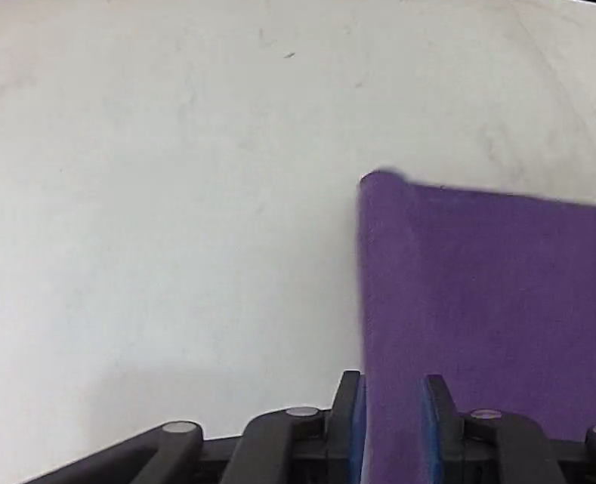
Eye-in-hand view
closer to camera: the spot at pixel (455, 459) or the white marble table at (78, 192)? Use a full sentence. Comparing how far the spot at pixel (455, 459) and the white marble table at (78, 192) are from the camera, the nearer is the spot at pixel (455, 459).
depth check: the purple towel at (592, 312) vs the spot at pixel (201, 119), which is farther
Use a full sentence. Comparing how far the purple towel at (592, 312) and the spot at pixel (201, 119) are from the camera, the farther is the spot at pixel (201, 119).
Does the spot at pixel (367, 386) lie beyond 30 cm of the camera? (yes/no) no
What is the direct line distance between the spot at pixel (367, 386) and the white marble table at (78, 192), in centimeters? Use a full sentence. Between the spot at pixel (367, 386) and the white marble table at (78, 192), the distance is 16.9 cm.
